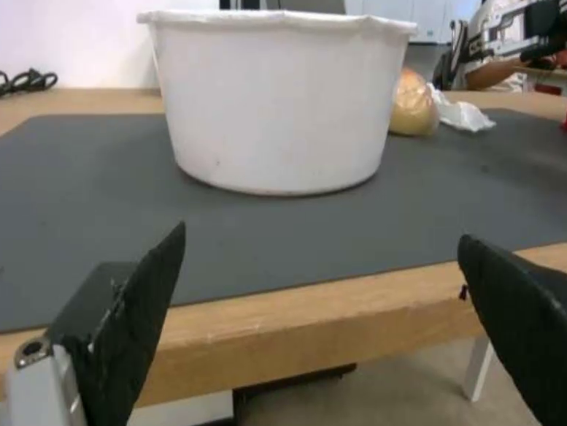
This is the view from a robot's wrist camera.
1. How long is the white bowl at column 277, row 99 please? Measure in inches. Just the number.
7.1
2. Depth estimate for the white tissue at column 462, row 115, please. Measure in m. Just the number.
0.518
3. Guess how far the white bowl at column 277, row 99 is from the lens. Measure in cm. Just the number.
23.9
